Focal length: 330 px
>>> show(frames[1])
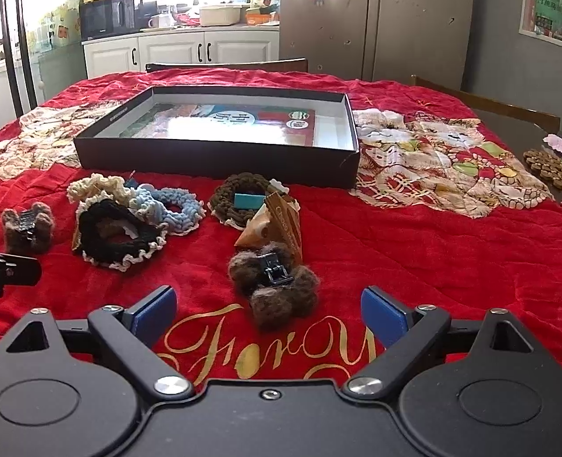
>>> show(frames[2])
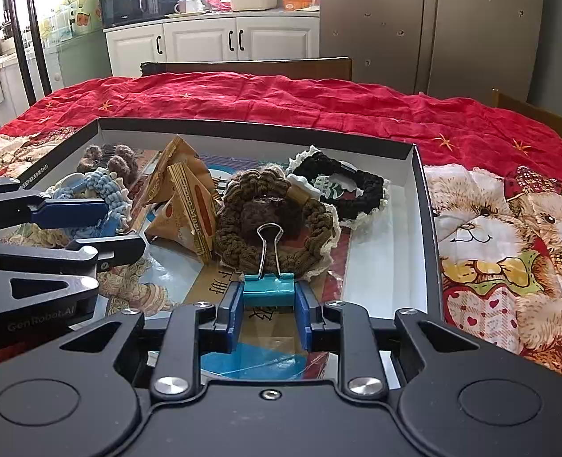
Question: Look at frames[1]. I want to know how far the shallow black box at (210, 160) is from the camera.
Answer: The estimated depth of the shallow black box at (210, 160) from the camera is 12.5 inches.

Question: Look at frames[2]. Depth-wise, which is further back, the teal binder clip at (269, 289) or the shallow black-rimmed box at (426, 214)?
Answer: Comparing the teal binder clip at (269, 289) with the shallow black-rimmed box at (426, 214), the object at greater depth is the shallow black-rimmed box.

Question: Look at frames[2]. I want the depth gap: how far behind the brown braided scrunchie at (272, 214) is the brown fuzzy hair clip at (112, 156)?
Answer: The distance from the camera to the brown fuzzy hair clip at (112, 156) minus the distance to the brown braided scrunchie at (272, 214) comes out to 1.9 inches.

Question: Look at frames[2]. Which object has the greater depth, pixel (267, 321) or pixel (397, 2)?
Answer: Of pixel (267, 321) and pixel (397, 2), the more remote from the camera is pixel (397, 2).

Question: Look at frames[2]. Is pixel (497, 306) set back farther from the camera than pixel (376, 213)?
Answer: No.

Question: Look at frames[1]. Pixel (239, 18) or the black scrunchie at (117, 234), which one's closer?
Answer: Looking at the black scrunchie at (117, 234) and pixel (239, 18), what sits nearer the lens is the black scrunchie at (117, 234).

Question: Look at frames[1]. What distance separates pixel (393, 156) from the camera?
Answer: Measured from the camera, pixel (393, 156) is 14.6 inches away.

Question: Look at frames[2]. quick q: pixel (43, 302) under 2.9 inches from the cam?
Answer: No.

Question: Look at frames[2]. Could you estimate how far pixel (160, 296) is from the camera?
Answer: In camera coordinates, pixel (160, 296) has a depth of 7.0 inches.

